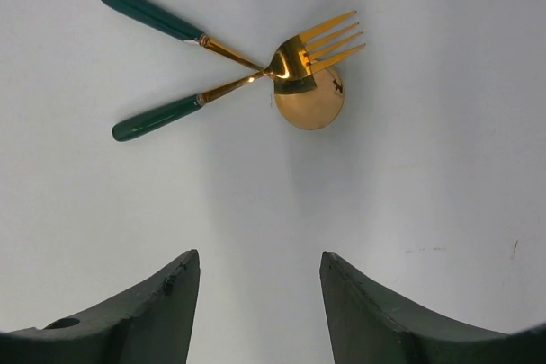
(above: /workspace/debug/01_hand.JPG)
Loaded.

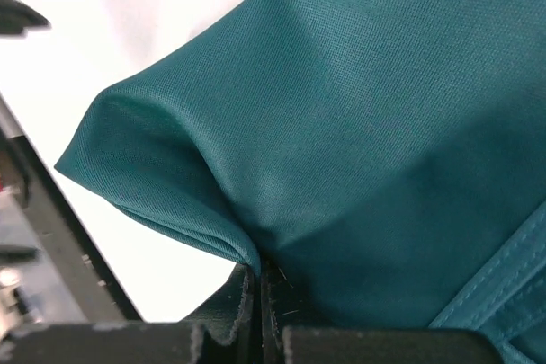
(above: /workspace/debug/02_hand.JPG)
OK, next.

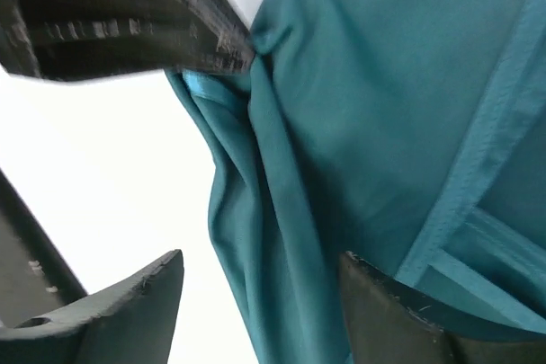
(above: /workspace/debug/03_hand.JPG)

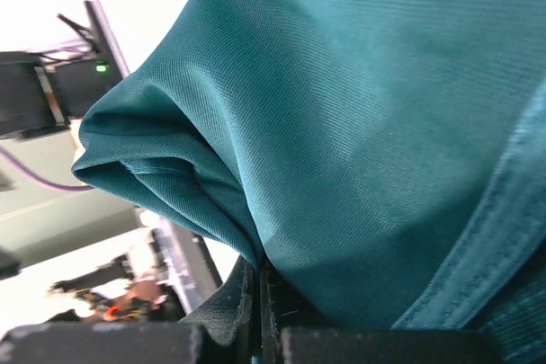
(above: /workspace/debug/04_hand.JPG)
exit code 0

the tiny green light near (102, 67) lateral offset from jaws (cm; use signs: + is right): -18
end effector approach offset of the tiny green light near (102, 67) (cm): 32
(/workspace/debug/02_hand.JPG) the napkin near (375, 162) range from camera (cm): 10
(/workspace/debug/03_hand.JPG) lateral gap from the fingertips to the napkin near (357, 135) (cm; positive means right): 5
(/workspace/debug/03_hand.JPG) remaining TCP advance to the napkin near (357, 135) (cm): 5
